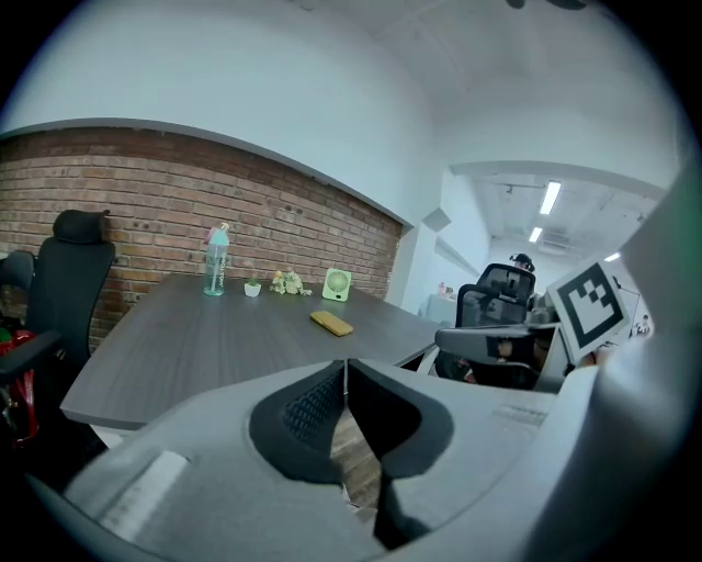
The point at (x=329, y=323) is how far from the camera?
21.3 in
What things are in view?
I can see a desk, a bottle, a small potted plant, some pale flowers, a green fan-like device, a yellow object, office chairs, a brick wall and a black-and-white marker.
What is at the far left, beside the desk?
It's a black office chair with a headrest.
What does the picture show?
A gripper with black fingers faces a grey desk holding a few small items, with a brick wall behind it and an office area to the right.
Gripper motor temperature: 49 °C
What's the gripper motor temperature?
The gripper motor is at 49 °C.
Work out how far point (x=451, y=153) is from the point at (x=329, y=323).
79.1 in
